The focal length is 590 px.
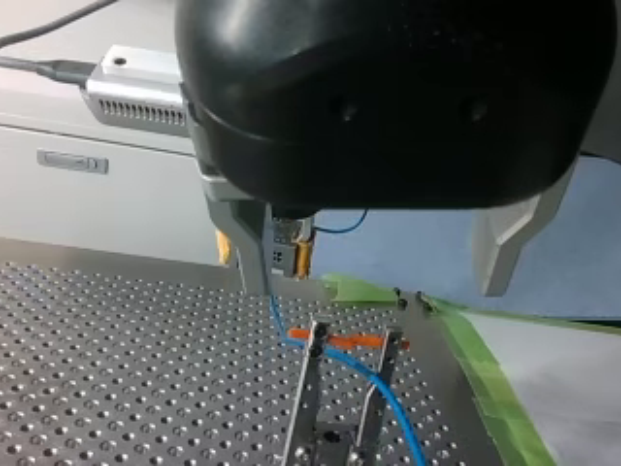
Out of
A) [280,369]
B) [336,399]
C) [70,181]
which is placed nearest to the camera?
[336,399]

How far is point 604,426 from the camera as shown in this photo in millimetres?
492

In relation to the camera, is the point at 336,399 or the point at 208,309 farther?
the point at 208,309

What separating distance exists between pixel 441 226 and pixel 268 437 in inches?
21.60

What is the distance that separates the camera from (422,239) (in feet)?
2.753

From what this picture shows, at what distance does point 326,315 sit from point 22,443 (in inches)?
12.16

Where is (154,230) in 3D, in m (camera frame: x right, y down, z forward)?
(-0.290, -0.005, 1.107)

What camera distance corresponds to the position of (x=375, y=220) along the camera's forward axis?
0.883 meters

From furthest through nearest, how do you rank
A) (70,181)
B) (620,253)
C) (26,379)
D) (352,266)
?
(70,181) → (620,253) → (352,266) → (26,379)

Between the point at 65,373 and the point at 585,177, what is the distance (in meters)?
0.941

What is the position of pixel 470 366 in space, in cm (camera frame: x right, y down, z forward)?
(14.9, 12.4, 54.1)

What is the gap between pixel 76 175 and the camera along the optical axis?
106.7cm

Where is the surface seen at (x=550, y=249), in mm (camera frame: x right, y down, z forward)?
(347, 24, 843)

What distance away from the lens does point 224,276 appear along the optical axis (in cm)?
64.3

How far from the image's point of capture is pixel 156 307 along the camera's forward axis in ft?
1.788

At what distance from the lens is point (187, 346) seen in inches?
19.30

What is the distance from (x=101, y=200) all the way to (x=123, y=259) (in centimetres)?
48.7

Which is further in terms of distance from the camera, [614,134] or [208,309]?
[614,134]

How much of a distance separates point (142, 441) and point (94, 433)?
0.031 meters

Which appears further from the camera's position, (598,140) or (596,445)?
(598,140)

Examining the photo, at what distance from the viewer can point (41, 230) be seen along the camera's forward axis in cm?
109.3

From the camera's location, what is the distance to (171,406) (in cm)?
40.7

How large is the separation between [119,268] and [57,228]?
21.64 inches
